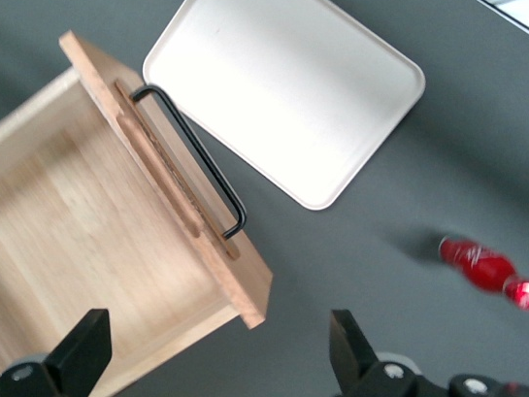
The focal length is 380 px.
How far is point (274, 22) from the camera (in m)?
0.589
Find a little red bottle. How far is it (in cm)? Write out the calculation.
Pixel: (485, 267)
Opposite edges: (482, 288), (499, 254)
Apparent span = sqrt((499 - 482)^2 + (288 - 254)^2) = 38 px
True span ≈ 4.8 cm
Distance = focal length * true span / apparent span = 380 * 4.8 / 38 = 48.0 cm
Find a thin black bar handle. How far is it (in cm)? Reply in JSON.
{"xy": [148, 89], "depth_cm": 35.1}
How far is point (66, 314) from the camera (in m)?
0.445
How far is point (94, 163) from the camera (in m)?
0.424
